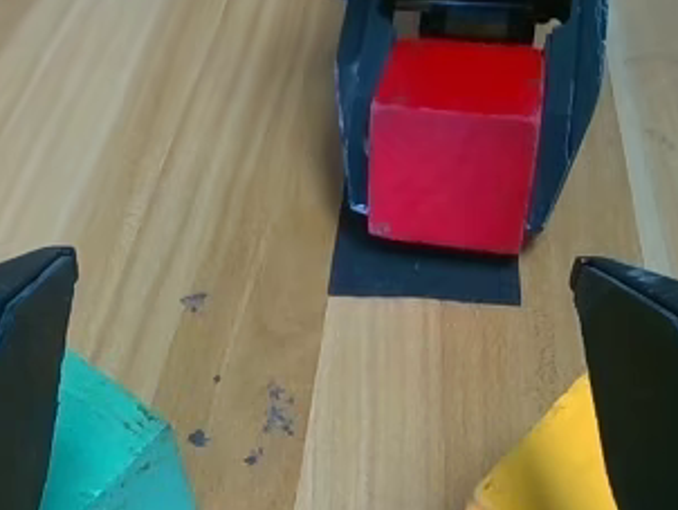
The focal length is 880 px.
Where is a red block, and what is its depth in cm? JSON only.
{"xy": [454, 129], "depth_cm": 20.9}
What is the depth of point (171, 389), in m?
0.214
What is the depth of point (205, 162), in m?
0.277
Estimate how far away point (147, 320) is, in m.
0.231
